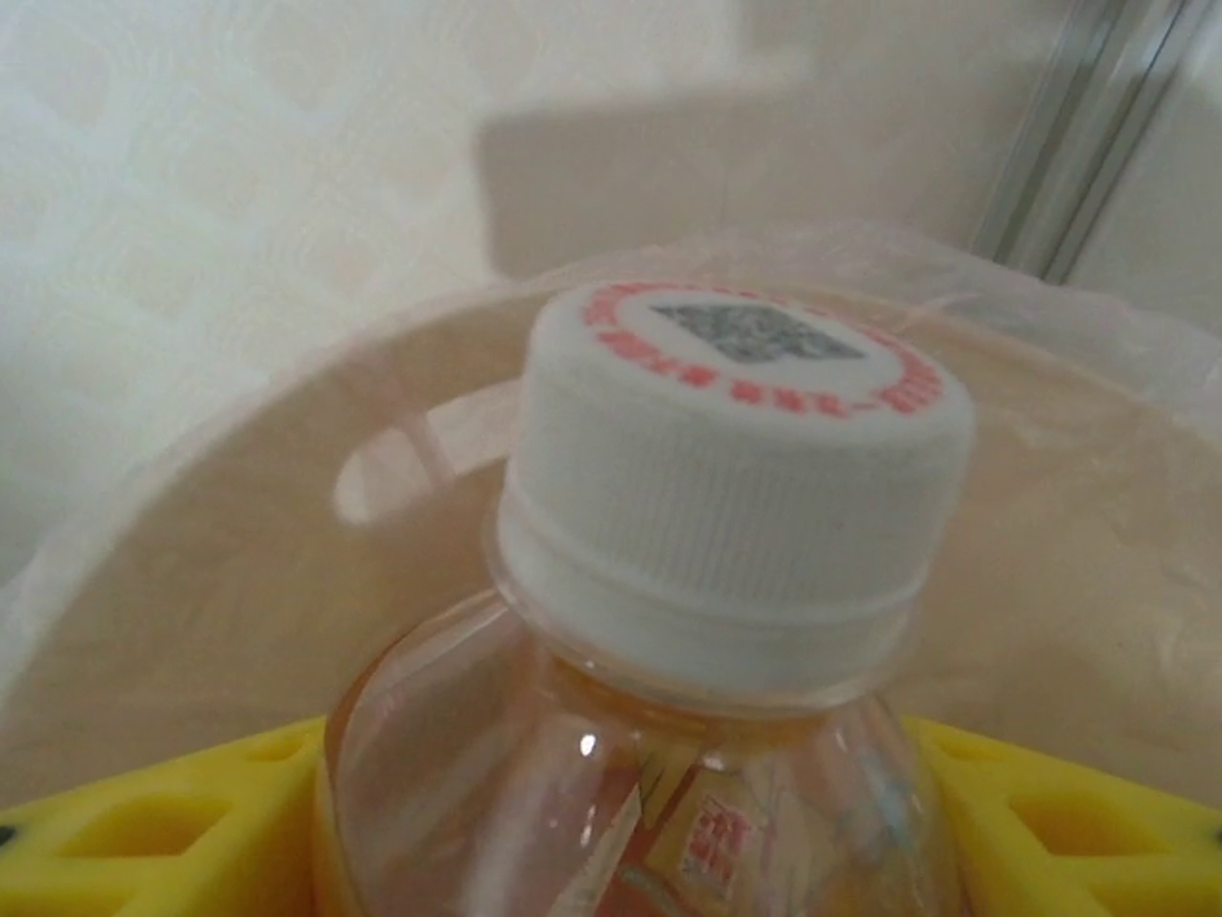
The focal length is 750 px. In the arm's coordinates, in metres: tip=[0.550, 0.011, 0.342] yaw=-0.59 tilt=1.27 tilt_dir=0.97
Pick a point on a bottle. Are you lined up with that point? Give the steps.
Bottle: pixel (646, 730)
Spot straight below the gripper: (615, 755)
Gap right in the picture ~ 0.002 m
Gap up in the picture ~ -0.011 m, ignoring height (the point only appears above the landing spot because of the viewpoint)
Picture right, in the arm's axes = (cos(yaw), sin(yaw)) = (cos(-0.59), sin(-0.59)) = (0.831, -0.556)
Picture up, in the arm's axes = (-sin(yaw), cos(yaw)) = (0.556, 0.831)
Move = gap right * picture right + gap up * picture up = 0.002 * (0.831, -0.556) + (-0.011) * (0.556, 0.831) = (-0.004, -0.010) m
Target = tip + move = (0.550, 0.011) + (-0.004, -0.010) = (0.546, 0.001) m
Distance to move = sqrt((-0.004)**2 + (-0.010)**2) = 0.011 m
Lined up (within 0.02 m)? 0.011 < 0.02, so yes
